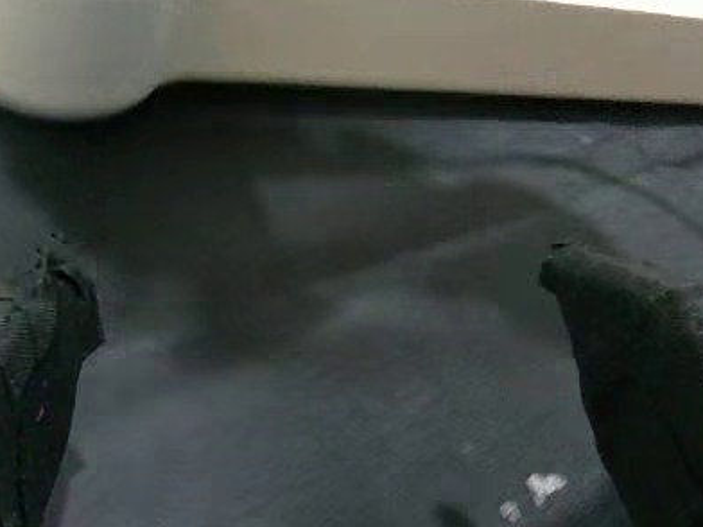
### From the camera's point of view, which is nearer: the cylindrical corner socket at (65, 38) or the spot at (293, 165)?
the cylindrical corner socket at (65, 38)

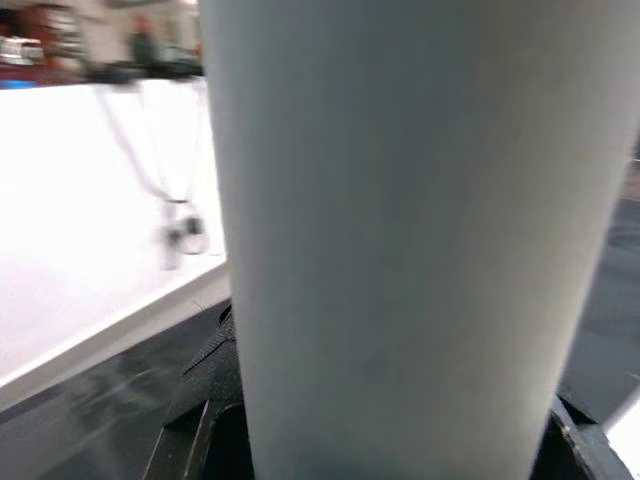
### From the camera's point of view, which is nearer: the spot at (566, 420) or the leg at (400, 220)?
the leg at (400, 220)

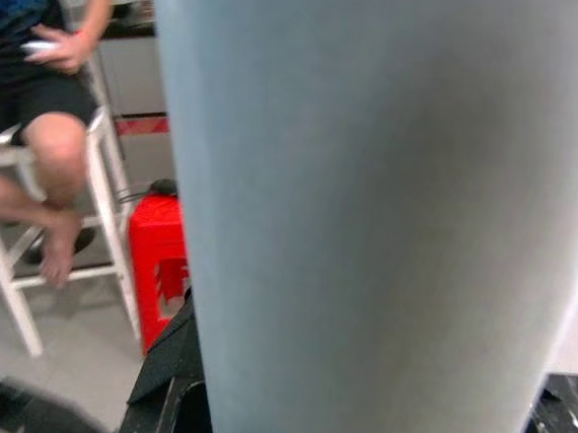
### From the camera's point of view, which is nearer: the person at (41, 126) or the spot at (100, 113)?
the person at (41, 126)

